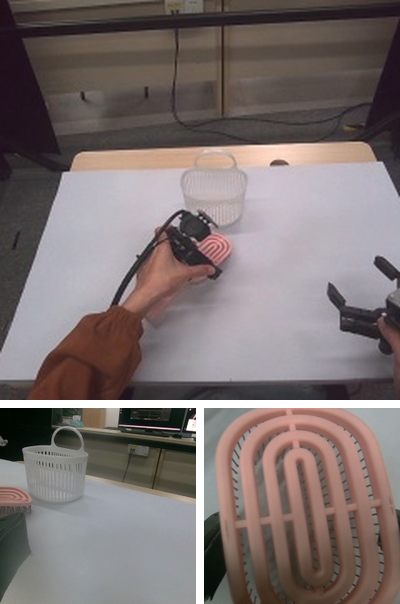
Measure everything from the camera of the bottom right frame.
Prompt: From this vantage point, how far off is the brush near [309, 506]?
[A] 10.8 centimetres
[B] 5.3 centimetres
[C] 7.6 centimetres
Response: C

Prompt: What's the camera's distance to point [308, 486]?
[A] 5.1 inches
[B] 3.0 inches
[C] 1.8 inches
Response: B

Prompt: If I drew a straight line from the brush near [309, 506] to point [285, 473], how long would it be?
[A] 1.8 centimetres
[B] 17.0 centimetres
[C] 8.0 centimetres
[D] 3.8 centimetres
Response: A

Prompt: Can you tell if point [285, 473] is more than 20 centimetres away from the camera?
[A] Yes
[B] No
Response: B

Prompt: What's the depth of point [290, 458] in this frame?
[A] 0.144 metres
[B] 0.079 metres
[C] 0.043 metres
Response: B

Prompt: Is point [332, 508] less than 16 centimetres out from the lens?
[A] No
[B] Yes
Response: B

